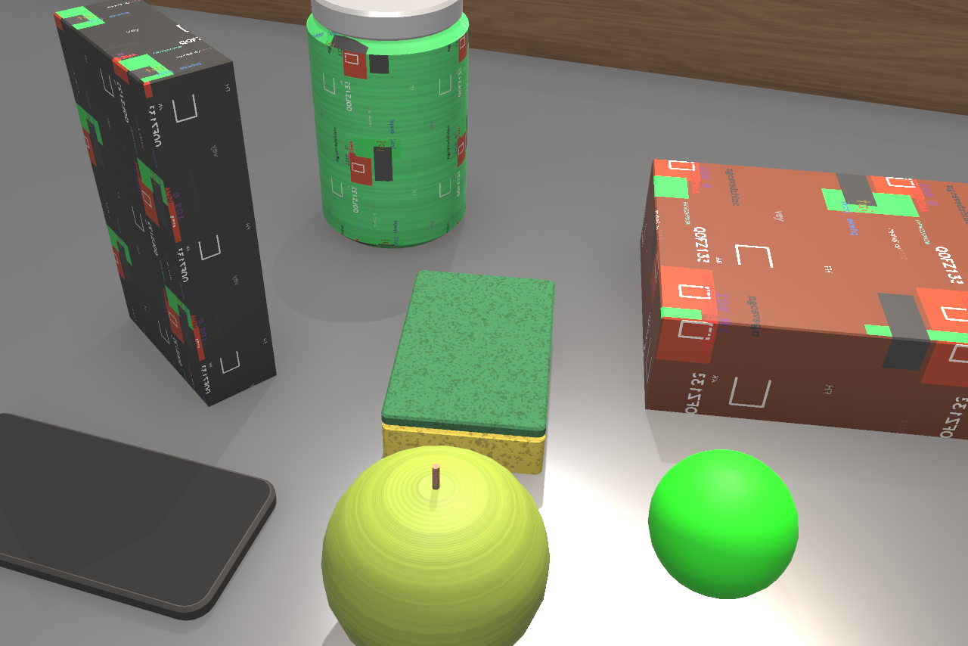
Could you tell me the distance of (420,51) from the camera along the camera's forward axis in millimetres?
495

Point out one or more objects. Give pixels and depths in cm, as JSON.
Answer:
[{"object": "box", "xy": [173, 189], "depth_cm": 39.0}, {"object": "ball", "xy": [723, 524], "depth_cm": 35.1}]

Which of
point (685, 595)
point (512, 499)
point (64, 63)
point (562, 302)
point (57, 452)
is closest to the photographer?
point (512, 499)

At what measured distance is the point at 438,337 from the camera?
46.0 centimetres

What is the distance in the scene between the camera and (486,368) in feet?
1.457

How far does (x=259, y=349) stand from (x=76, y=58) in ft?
0.492

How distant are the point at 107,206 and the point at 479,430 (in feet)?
0.683

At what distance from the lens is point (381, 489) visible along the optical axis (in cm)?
33.0

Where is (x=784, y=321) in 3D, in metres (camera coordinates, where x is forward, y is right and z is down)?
(0.433, 0.134, -0.001)

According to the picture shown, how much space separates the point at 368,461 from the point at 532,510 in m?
0.120

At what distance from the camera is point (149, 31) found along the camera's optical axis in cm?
39.8

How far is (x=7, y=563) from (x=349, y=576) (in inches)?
6.15

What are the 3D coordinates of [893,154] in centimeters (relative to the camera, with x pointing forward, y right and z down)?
(67.8, 28.5, -11.7)

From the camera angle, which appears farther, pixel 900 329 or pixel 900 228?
pixel 900 228

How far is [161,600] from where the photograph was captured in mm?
368

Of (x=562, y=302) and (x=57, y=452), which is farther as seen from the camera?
(x=562, y=302)

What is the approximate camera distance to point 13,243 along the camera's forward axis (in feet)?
1.850

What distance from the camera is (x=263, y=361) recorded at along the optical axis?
0.470 m
